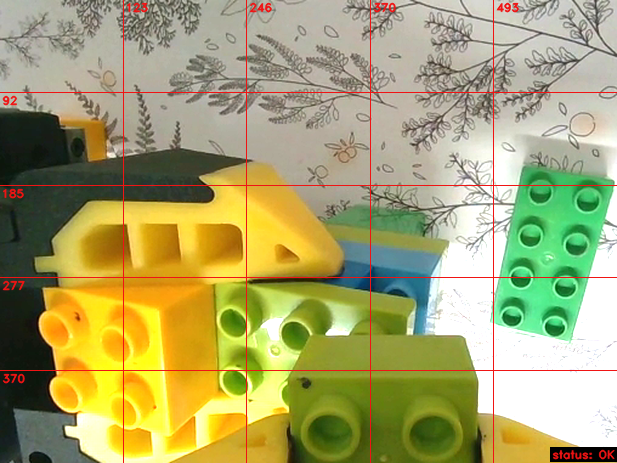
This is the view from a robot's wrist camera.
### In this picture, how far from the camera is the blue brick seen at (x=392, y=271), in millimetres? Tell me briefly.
130 millimetres.

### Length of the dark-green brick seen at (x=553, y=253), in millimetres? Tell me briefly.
close to 62 millimetres

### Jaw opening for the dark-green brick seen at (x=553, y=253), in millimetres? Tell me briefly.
Maybe 31 millimetres.

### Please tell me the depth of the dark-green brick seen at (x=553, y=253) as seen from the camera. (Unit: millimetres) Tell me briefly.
That's 173 millimetres.

